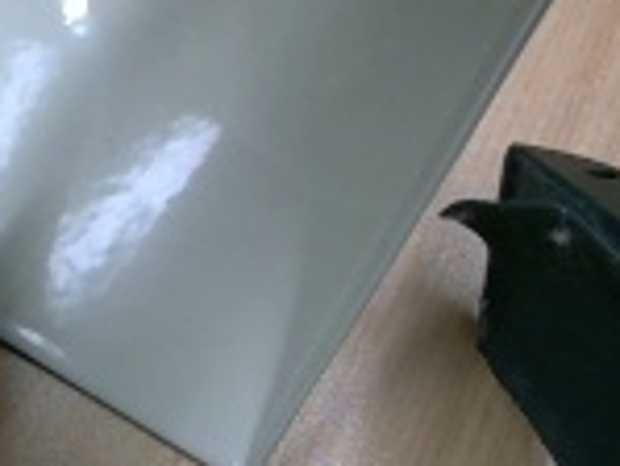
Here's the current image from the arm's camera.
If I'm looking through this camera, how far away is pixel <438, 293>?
approximately 4.4 inches
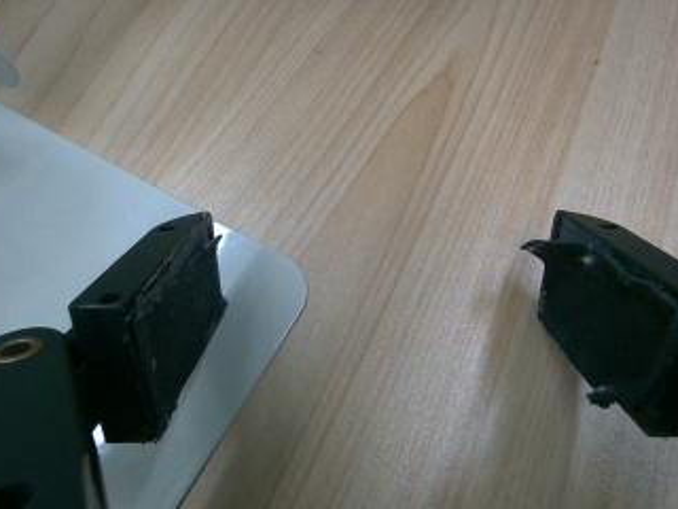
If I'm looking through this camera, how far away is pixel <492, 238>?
approximately 4.3 inches
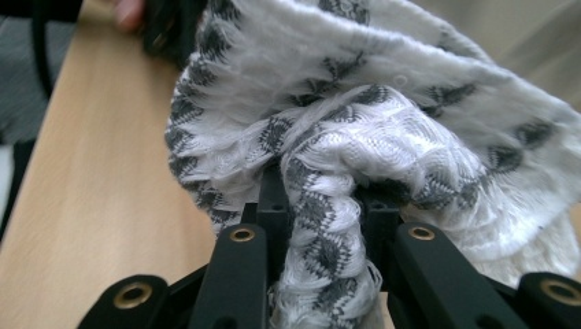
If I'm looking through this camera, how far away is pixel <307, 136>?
approximately 3.1 inches
